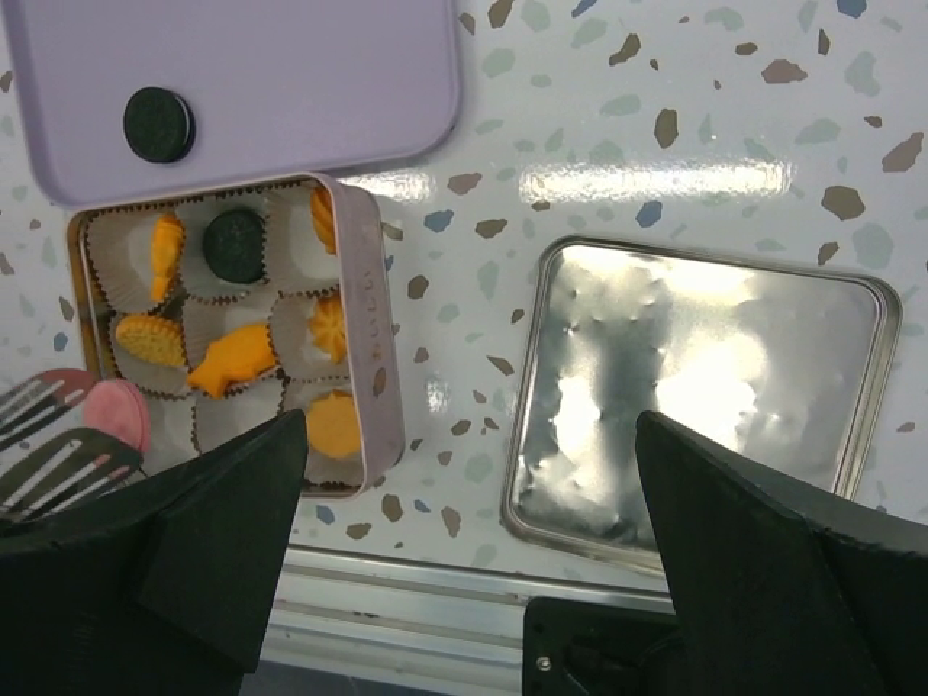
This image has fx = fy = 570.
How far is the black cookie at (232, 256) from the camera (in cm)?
34.8
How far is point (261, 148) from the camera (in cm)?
35.8
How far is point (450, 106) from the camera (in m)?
0.328
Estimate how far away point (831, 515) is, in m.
0.079
